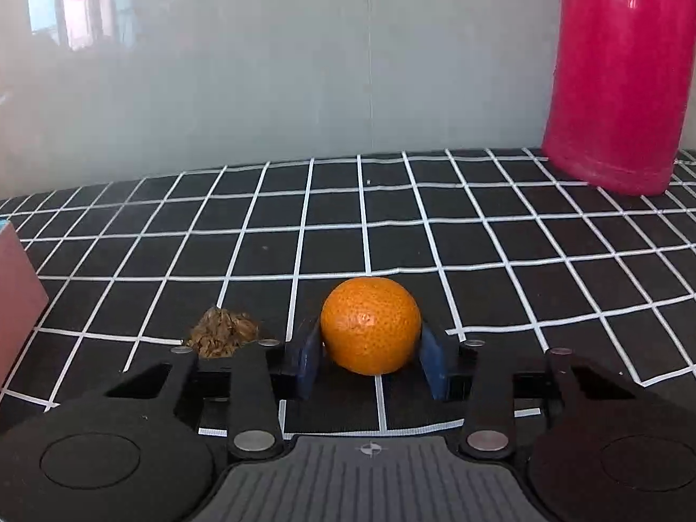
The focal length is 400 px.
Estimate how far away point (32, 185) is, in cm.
34.9
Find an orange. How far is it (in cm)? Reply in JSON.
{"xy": [370, 318], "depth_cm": 13.1}
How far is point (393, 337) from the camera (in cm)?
13.0
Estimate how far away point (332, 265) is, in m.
0.22
